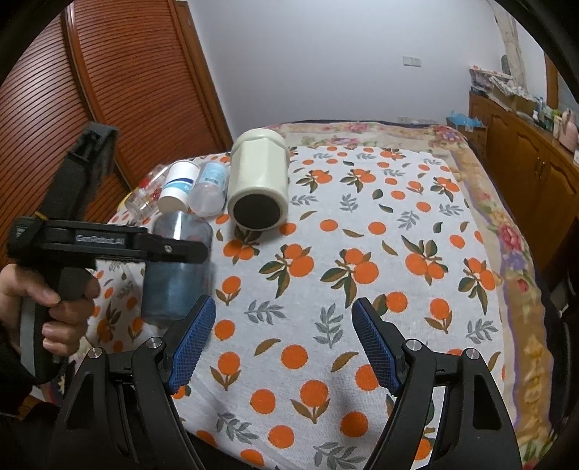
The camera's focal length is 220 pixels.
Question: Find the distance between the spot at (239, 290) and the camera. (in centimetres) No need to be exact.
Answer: 22 cm.

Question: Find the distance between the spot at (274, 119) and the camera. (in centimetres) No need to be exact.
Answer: 213 cm.

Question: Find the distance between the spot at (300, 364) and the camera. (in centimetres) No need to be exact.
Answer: 16 cm.

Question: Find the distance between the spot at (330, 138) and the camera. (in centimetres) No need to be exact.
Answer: 111 cm.

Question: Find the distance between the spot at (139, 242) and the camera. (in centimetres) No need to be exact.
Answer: 12 cm.

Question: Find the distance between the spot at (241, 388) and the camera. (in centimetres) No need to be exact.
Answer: 15 cm.

